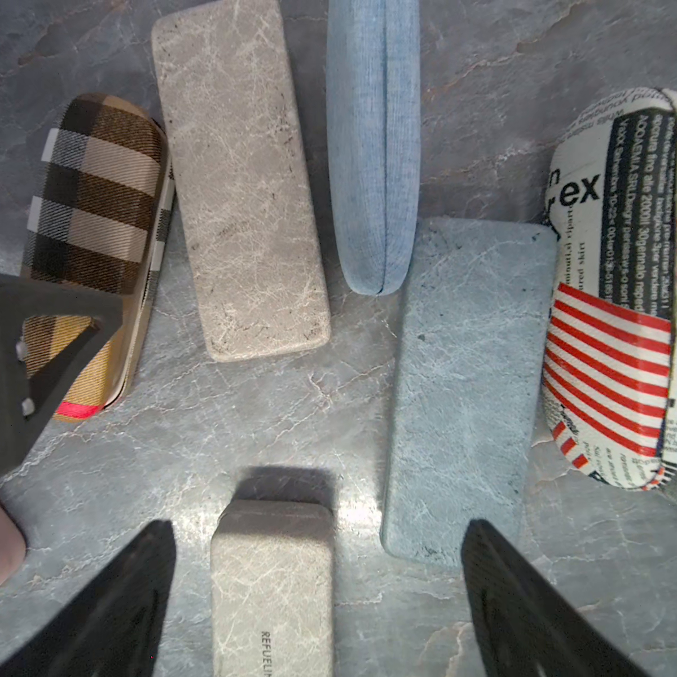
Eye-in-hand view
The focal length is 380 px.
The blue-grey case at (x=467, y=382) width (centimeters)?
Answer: 6.7 centimeters.
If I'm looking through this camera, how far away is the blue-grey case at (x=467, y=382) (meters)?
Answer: 0.184 meters.
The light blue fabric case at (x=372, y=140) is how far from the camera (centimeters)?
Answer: 15.6 centimeters.
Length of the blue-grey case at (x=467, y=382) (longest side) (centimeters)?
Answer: 16.0 centimeters.
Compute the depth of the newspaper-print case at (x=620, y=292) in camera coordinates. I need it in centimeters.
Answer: 15.8 centimeters.
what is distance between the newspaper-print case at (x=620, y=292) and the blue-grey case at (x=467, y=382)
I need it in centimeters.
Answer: 7.0 centimeters.
